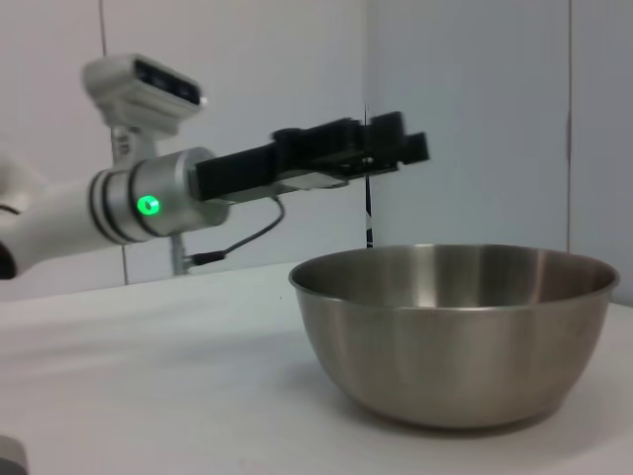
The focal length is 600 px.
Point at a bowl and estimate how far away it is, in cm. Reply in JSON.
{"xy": [451, 336], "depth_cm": 33.2}
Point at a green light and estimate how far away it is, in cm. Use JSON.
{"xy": [148, 205], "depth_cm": 44.7}
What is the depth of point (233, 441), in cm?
37.2
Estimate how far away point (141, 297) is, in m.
0.779
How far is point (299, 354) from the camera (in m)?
0.529
